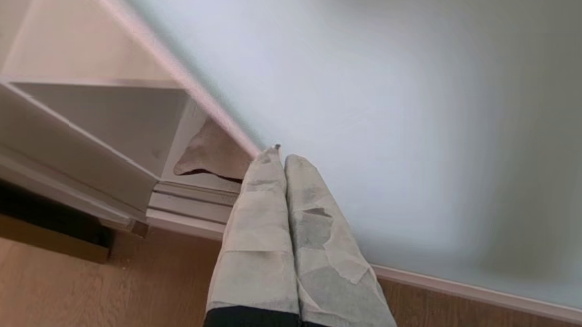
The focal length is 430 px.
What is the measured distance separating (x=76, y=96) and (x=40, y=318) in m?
0.68

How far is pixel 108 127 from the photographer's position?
0.87m

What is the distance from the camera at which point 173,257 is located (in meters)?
1.03

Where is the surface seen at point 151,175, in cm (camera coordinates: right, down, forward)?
(-34.3, 2.8, 102.0)

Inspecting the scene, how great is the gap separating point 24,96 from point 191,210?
429mm

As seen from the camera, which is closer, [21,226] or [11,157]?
[11,157]

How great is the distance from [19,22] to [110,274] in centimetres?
65.2

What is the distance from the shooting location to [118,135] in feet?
2.94

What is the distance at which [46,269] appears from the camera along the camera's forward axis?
3.699 ft

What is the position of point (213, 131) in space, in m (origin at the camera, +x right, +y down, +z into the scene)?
(-0.159, -0.064, 0.863)

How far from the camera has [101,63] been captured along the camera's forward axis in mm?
572

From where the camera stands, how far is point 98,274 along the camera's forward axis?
1.07 meters

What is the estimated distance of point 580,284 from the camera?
1.952 feet

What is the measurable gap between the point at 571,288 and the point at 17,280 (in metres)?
1.30

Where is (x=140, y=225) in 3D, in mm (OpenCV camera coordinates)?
(-383, 158, 1050)

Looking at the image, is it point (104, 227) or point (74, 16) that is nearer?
point (74, 16)

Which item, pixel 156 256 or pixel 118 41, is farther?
pixel 156 256

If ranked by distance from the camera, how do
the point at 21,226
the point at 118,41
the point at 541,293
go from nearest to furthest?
the point at 118,41
the point at 541,293
the point at 21,226

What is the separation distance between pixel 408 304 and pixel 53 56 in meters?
0.77

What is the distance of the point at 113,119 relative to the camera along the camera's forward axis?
87.9cm

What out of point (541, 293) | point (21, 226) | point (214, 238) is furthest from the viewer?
point (214, 238)

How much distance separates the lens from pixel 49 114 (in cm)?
76.2

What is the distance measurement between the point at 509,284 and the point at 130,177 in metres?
0.78
